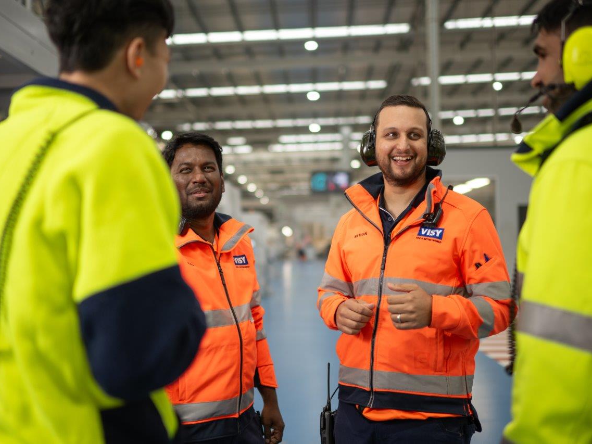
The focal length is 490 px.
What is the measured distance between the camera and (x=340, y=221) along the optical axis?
225cm

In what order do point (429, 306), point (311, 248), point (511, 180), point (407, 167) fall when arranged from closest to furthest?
point (429, 306), point (407, 167), point (511, 180), point (311, 248)

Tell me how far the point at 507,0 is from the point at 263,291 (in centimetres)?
865

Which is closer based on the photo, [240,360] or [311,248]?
[240,360]

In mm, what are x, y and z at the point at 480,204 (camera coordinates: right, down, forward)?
(740, -69, 1958)

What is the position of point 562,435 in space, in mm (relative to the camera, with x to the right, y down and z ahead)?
(483, 388, 884)

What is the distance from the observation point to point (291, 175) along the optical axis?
30.4 m

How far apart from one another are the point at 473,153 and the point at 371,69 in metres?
6.86

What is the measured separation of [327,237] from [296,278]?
20146mm

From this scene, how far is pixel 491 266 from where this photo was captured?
182cm

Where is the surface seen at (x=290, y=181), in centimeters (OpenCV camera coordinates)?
(-39, -274, 3294)

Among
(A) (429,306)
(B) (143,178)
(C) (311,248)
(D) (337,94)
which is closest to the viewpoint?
(B) (143,178)

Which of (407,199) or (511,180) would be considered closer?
(407,199)

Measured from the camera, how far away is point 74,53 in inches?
34.3

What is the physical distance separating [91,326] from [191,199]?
1330mm

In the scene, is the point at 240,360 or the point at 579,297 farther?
the point at 240,360

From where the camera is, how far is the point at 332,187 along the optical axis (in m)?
15.2

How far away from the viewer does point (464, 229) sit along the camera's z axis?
1.86m

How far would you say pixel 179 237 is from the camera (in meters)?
1.97

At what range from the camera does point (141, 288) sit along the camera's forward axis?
761 millimetres

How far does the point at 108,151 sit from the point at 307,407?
444cm

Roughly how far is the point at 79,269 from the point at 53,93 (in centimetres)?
34

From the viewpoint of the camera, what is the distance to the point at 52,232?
77 cm
